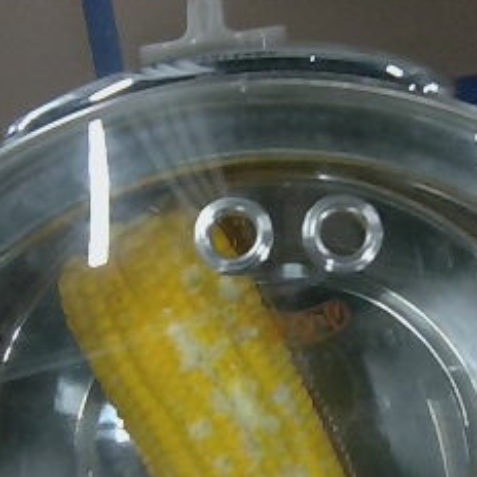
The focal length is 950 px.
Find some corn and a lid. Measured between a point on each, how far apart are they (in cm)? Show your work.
Corn: at (181, 342), depth ≈ 25.2 cm
Lid: at (260, 284), depth ≈ 26.7 cm
Difference across the image ≈ 2.5 cm
Depth difference = 26.7 - 25.2 = 1.5 cm
Total distance = √(difference across the image² + depth difference²) = √(2.5² + 1.5²) = 2.9 cm
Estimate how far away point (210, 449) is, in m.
0.256
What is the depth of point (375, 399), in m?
0.298
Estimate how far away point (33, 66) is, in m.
0.330
